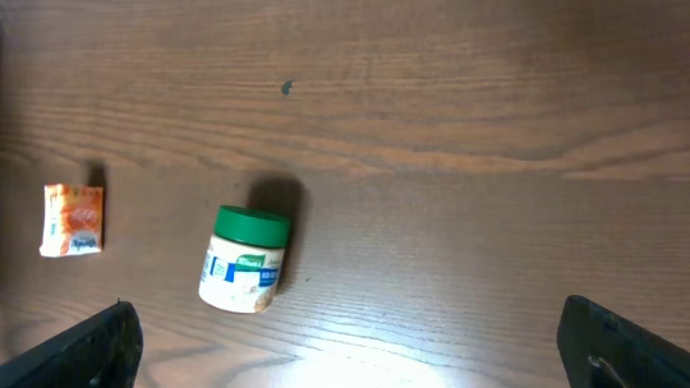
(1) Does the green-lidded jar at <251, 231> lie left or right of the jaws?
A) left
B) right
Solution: A
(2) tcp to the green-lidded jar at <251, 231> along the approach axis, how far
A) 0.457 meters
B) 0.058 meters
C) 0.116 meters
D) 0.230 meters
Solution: D
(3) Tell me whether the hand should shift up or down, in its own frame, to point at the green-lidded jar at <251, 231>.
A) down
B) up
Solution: A
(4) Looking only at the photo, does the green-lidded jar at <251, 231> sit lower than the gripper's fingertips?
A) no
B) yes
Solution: A
